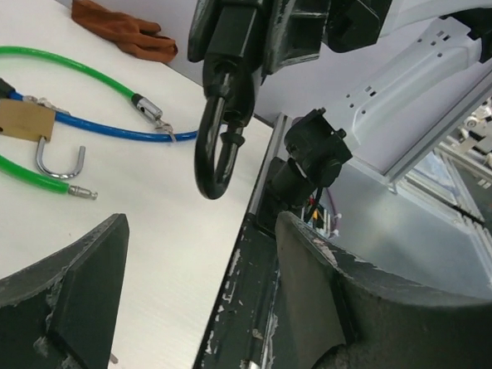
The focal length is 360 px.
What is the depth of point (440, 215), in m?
0.82
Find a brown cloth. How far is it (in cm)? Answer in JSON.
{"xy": [127, 31], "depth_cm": 72.4}
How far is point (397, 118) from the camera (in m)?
0.76
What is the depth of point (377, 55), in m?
0.71
